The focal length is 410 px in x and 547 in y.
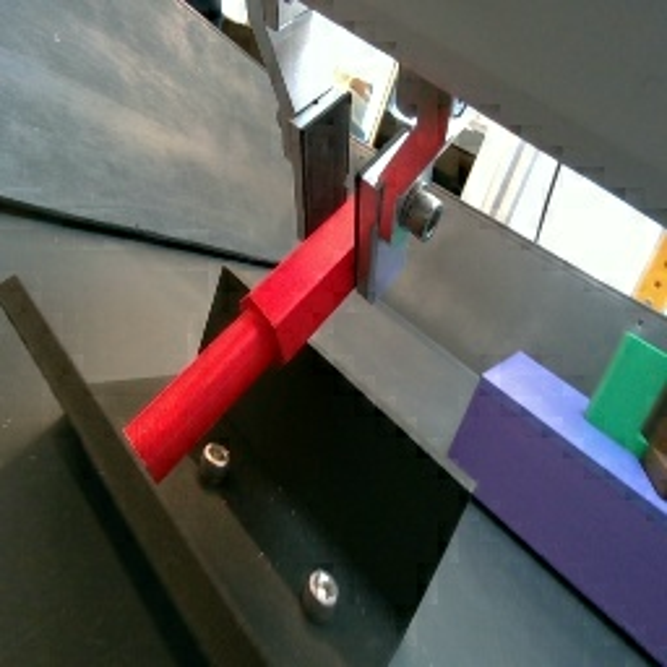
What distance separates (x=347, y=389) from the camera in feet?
0.471

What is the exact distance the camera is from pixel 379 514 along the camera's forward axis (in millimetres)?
138

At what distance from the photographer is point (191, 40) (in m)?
0.402

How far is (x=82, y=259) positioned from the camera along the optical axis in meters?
0.239

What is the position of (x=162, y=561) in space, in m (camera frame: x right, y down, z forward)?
(-0.030, 0.031, 0.074)

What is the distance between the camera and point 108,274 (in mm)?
239

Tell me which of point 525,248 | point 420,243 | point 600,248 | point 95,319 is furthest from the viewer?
point 600,248

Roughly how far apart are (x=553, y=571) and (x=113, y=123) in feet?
1.210

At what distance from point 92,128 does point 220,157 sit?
12.9 centimetres

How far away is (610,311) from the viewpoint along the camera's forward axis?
460 millimetres

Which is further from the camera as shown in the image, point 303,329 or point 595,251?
point 595,251

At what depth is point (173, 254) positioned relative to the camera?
12.66 inches

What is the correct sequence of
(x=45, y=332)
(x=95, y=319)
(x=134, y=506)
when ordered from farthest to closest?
(x=95, y=319) → (x=45, y=332) → (x=134, y=506)

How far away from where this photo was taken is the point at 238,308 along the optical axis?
0.171 meters

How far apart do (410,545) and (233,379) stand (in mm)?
70

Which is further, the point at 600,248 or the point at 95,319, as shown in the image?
the point at 600,248

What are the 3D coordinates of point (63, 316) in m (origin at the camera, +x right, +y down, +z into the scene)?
(-0.121, -0.006, 0.187)

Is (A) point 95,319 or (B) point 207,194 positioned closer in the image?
(A) point 95,319

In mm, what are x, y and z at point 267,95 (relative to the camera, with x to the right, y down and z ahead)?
(-72, -219, 497)

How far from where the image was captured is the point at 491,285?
1.714 feet

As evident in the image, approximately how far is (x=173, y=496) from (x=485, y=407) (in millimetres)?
178

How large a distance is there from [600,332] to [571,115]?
1.610 feet

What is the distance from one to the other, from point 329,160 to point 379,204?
3.2 cm
